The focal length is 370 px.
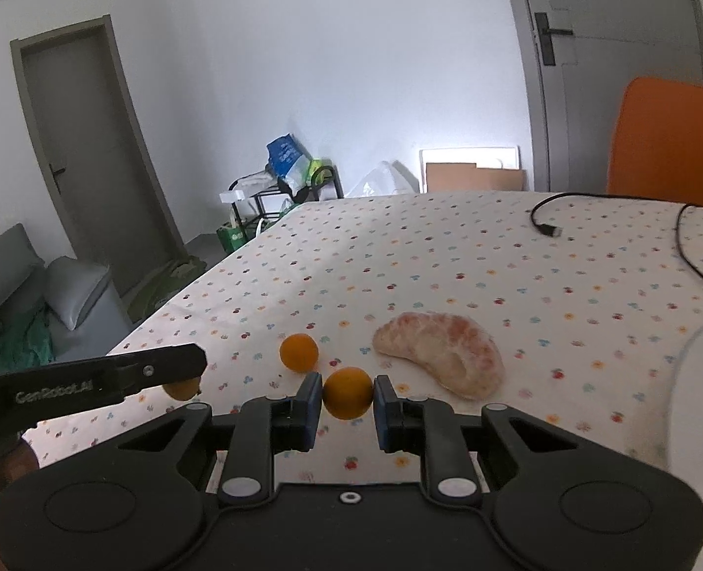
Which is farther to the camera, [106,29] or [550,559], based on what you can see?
[106,29]

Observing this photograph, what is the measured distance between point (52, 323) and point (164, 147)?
61.22 inches

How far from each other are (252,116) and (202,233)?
1.11 metres

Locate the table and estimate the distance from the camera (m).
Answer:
(438, 264), 0.319 m

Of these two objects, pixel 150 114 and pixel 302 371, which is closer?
pixel 302 371

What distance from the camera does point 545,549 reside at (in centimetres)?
3.6

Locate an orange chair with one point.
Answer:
(675, 141)

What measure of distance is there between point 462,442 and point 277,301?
0.27 m

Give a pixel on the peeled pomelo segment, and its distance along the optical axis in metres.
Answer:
(441,358), 0.209 metres

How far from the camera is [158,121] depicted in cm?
223.0

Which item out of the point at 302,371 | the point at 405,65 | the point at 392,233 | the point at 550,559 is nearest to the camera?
the point at 550,559

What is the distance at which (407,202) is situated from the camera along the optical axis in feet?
1.55

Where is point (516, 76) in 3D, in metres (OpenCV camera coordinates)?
(0.694, -0.885, 1.254)

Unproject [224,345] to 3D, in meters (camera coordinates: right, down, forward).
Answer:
(-0.105, 0.049, 0.288)

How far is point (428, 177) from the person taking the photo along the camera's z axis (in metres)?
1.65

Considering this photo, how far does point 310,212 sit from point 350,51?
1.42m

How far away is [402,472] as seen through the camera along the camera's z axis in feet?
0.53

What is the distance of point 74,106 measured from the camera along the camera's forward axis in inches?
69.92

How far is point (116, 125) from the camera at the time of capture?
2.05m

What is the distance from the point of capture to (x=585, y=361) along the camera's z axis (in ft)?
0.61

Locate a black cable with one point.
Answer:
(546,229)
